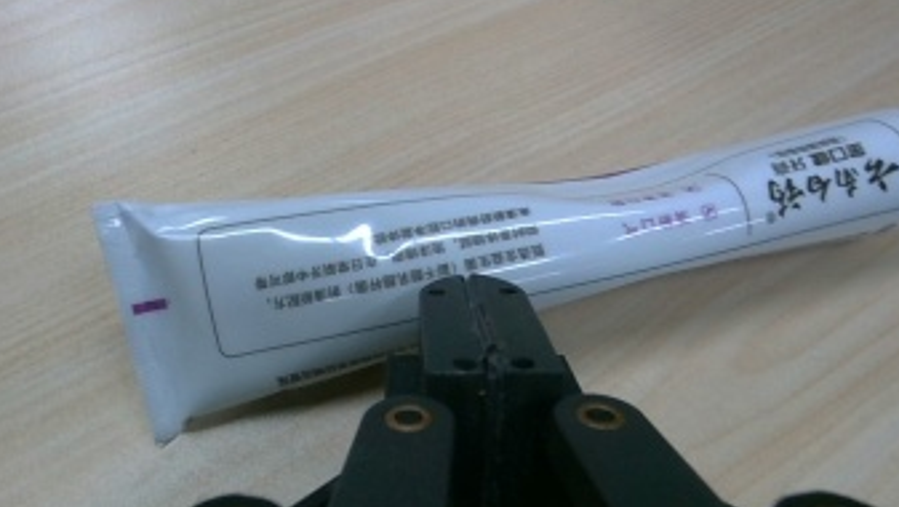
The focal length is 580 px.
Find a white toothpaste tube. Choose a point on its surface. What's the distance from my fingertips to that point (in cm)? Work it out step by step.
Where the fingertips would meet: pixel (470, 321), depth ≈ 11.4 cm
White toothpaste tube: pixel (265, 286), depth ≈ 10.7 cm
Ahead = object depth − fingertip depth = 10.7 − 11.4 = -0.7 cm
Right of the fingertips ≈ -3.9 cm
Down from the fingertips ≈ -0.7 cm
Straight-line distance = √(ahead² + right² + down²) = √((-0.7)² + (-3.9)² + (-0.7)²) = 4.0 cm
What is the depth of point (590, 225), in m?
0.114
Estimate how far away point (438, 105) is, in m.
0.163
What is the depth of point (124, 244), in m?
0.108
